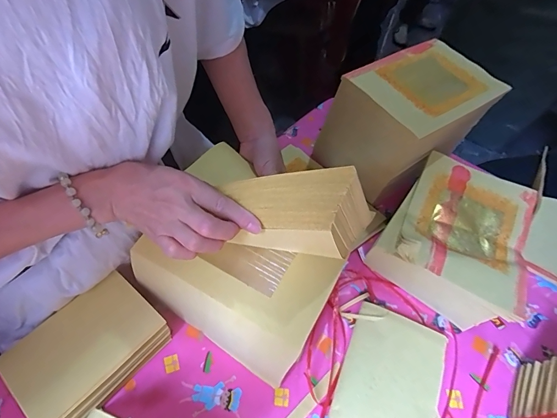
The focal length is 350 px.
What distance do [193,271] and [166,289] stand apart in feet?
0.22

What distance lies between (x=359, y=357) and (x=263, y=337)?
0.511 feet

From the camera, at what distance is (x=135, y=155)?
33.7 cm

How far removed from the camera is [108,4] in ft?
0.65

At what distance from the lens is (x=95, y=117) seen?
9.83 inches

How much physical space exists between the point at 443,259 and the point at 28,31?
470mm

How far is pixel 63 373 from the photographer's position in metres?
0.37

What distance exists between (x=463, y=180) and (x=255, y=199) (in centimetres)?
38.7

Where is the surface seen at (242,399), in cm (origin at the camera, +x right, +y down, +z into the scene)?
(-4.6, 23.8, 43.7)

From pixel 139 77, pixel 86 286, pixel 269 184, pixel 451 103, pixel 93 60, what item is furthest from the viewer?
pixel 451 103

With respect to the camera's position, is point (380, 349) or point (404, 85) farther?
point (404, 85)

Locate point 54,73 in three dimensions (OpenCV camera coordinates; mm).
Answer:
(-138, -83, 205)

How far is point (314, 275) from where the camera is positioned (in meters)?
0.42

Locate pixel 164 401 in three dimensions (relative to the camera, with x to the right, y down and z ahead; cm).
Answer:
(-14.1, 23.7, 42.4)

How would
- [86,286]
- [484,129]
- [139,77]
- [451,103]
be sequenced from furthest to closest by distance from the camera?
[484,129] > [451,103] > [86,286] > [139,77]

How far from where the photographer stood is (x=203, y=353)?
0.46 metres

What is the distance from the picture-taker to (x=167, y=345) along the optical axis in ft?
1.50

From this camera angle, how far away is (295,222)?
0.33 meters

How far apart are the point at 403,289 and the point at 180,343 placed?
33.5 centimetres

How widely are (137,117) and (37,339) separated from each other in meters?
0.31

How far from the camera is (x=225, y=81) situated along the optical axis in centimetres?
45.1

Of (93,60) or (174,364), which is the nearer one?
(93,60)

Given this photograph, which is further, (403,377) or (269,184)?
(403,377)
